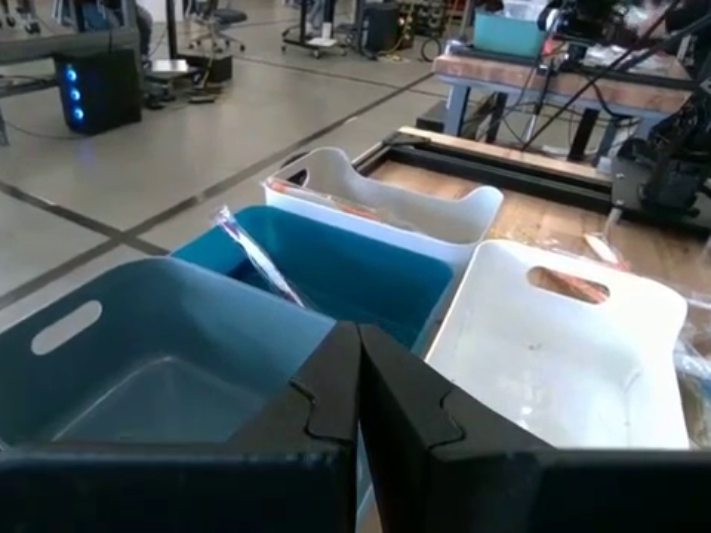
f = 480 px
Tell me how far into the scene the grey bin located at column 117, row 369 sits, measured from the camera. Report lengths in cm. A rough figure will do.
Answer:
Approx. 31cm.
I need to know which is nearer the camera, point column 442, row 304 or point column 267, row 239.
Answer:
Point column 442, row 304.
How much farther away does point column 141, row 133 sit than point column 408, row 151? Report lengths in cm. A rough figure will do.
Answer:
Approx. 245cm.
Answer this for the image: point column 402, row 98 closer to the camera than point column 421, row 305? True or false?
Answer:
False.
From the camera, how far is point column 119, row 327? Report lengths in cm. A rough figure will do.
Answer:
Approx. 31cm.
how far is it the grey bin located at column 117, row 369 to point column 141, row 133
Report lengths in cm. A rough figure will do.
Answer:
Approx. 331cm.
